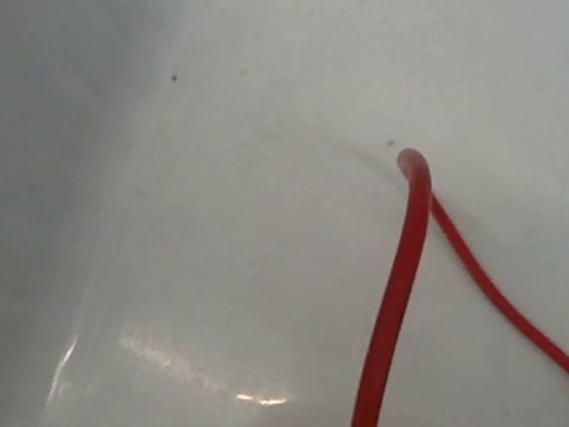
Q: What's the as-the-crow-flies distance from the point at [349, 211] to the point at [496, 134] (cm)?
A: 4.0 centimeters.
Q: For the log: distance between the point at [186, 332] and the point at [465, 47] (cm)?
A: 9.5 centimeters.
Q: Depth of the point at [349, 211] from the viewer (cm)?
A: 14.3 centimeters.
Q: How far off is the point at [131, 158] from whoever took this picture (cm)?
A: 14.7 centimeters.
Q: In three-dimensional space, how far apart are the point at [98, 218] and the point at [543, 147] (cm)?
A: 10.5 centimeters.
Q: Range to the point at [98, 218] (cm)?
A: 14.4 centimeters.
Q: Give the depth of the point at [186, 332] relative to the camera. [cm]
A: 13.9 centimeters.
